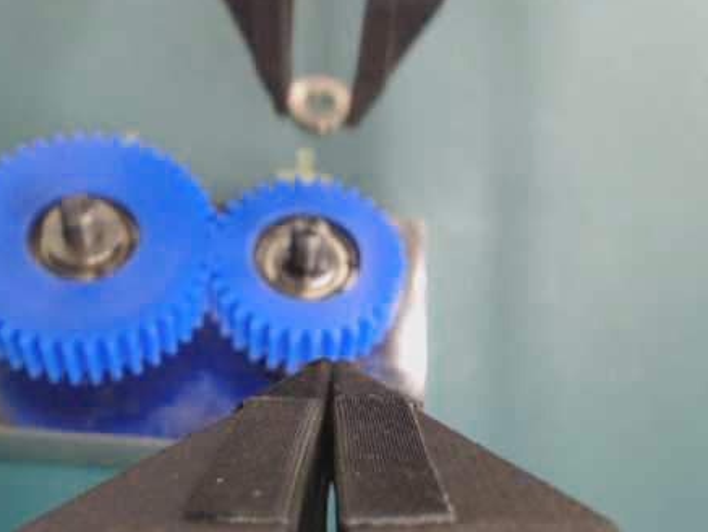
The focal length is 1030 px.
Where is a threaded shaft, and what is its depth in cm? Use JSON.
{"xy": [83, 221], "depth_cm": 30.0}
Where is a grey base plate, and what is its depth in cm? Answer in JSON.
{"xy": [33, 429], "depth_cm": 31.9}
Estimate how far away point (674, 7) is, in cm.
47.3
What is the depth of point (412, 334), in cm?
34.9
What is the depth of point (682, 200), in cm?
41.5
